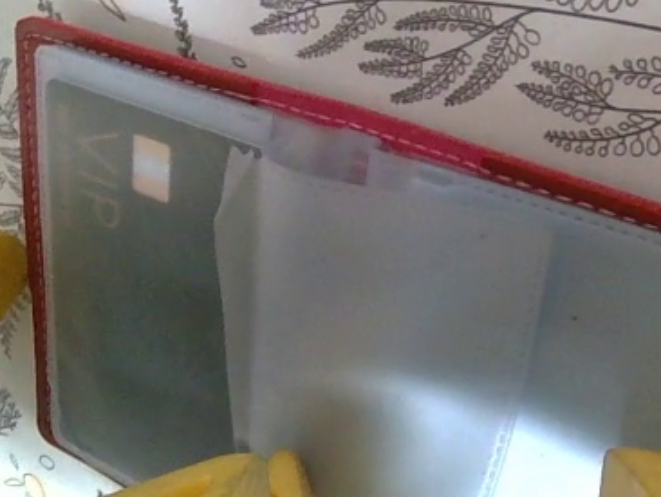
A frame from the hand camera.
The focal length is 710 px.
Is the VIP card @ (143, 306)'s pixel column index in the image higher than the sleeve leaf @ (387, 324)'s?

no

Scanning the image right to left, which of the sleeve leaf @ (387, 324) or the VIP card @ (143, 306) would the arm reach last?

the VIP card

